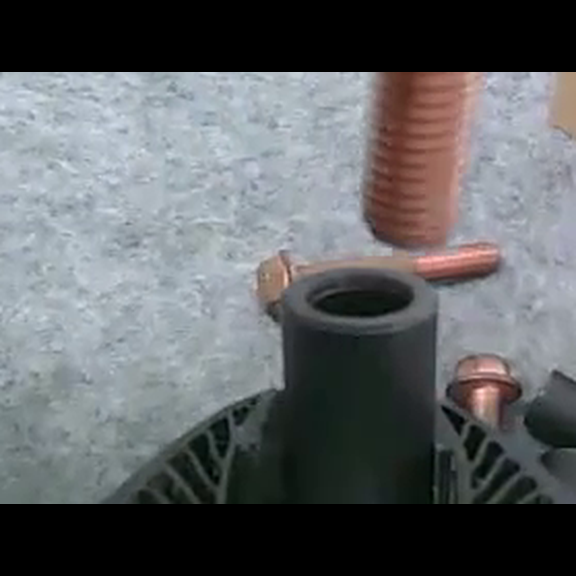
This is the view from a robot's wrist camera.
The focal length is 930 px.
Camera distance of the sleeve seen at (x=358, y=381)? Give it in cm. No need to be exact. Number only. 10
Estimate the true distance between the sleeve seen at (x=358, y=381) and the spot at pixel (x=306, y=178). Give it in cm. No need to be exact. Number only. 21
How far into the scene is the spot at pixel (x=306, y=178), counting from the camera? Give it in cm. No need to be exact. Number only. 30
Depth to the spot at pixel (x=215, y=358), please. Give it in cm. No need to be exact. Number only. 27
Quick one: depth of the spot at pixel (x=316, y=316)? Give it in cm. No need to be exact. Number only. 10
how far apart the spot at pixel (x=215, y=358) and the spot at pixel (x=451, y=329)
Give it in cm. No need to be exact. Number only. 7
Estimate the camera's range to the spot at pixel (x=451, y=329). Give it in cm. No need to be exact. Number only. 27
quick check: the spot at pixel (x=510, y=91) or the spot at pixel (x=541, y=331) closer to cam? spot at pixel (x=541, y=331)
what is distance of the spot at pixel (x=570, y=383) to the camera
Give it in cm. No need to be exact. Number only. 25
